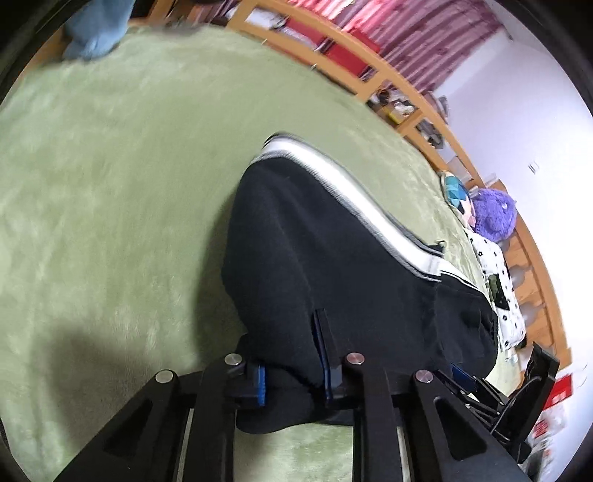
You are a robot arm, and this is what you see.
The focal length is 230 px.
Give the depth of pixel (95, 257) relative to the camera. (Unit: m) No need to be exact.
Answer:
0.12
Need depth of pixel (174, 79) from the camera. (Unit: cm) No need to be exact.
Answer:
27
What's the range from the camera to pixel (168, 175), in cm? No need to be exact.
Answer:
18
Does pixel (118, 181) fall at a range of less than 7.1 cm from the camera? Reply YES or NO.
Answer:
NO
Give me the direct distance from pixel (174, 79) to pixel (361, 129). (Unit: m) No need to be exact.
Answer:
0.54
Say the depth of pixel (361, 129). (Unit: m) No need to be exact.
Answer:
0.60
